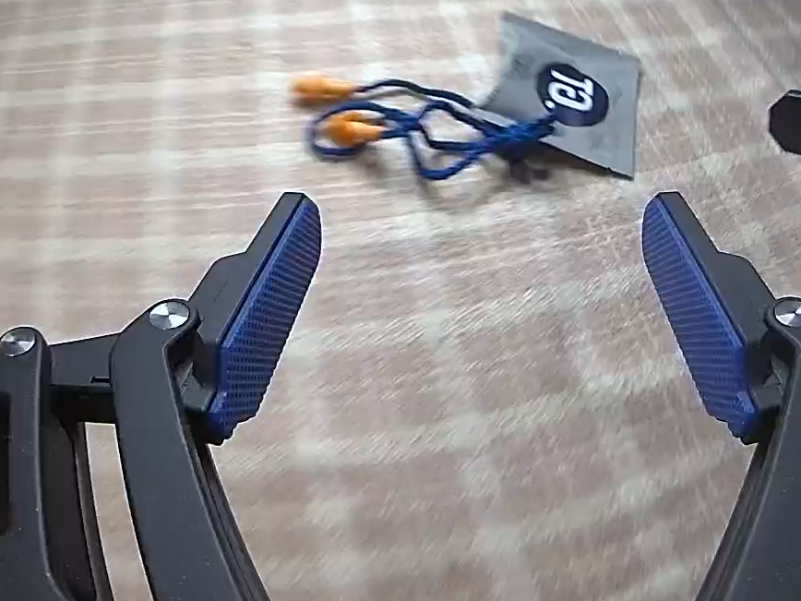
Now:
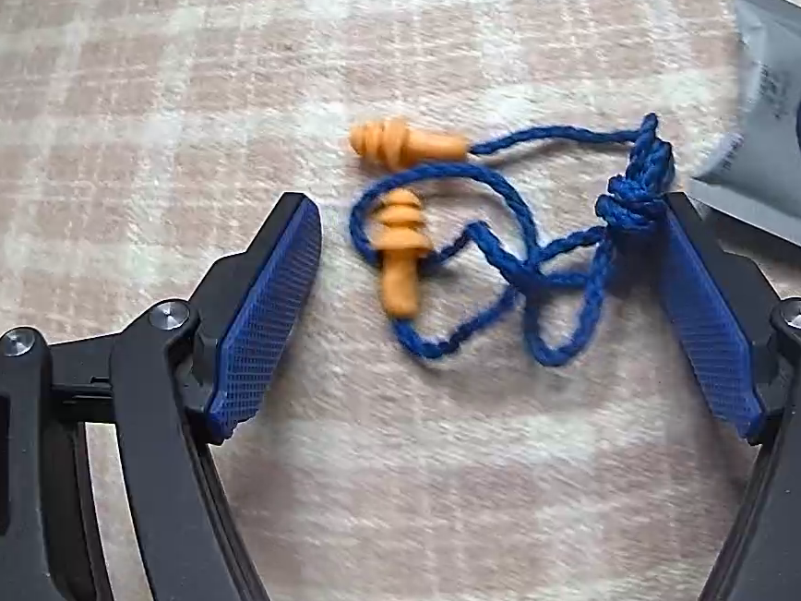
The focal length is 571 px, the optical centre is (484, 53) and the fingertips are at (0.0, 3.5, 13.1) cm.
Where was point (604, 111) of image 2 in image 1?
[427, 75]
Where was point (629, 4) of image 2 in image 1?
[442, 22]
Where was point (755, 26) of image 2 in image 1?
[510, 33]
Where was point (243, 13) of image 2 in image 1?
[210, 25]
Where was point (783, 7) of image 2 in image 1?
[530, 24]
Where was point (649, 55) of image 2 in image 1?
[452, 47]
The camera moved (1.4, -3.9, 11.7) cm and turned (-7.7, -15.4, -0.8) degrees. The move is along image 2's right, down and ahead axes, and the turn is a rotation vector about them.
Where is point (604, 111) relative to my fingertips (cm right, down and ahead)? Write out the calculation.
Same point in image 1: (427, 75)
Lens distortion: small
With the camera's turn undone = (427, 75) rotated by (7.7, 15.4, 0.8) degrees = (582, -2)
Shift in y = -2 - 111 = -113 px
Pixels from centre = -2 - 53 = -55 px
Depth = (focal length × move down - pixels from centre × move ahead) / shift = (571 × (-3.9) - (-55) × 11.7) / (-113) = (-2226.9 - (-643.5)) / (-113) = -1583.4 / (-113) = 14.0 cm
Right of the camera = (x - centre x) × depth / focal length = (604 - 484) × 14.0 / 571 = 2.9 cm
Down from the camera = (y - centre y) × depth / focal length = (111 - 53) × 14.0 / 571 = 1.4 cm
From the fingertips = (right, down, depth) - fingertips = (2.9, 1.4, 14.0) - (0.0, 3.5, 13.1) = (2.9, -2.1, 0.9) cm
Between the fingers? no
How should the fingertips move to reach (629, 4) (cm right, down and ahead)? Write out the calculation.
Same point in image 1: (442, 22)
Lens distortion: small
With the camera's turn undone = (442, 22) rotated by (7.7, 15.4, 0.8) degrees = (599, -57)
Shift in y = -57 - 4 = -61 px
Pixels from centre = -57 - 53 = -110 px
Depth = (focal length × move down - pixels from centre × move ahead) / shift = (571 × (-3.9) - (-110) × 11.7) / (-61) = (-2226.9 - (-1287)) / (-61) = -939.9 / (-61) = 15.4 cm
Right of the camera = (x - centre x) × depth / focal length = (629 - 484) × 15.4 / 571 = 3.9 cm
Down from the camera = (y - centre y) × depth / focal length = (4 - 53) × 15.4 / 571 = -1.3 cm
From the fingertips = (right, down, depth) - fingertips = (3.9, -1.3, 15.4) - (0.0, 3.5, 13.1) = (3.9, -4.8, 2.3) cm
Between the fingers? no
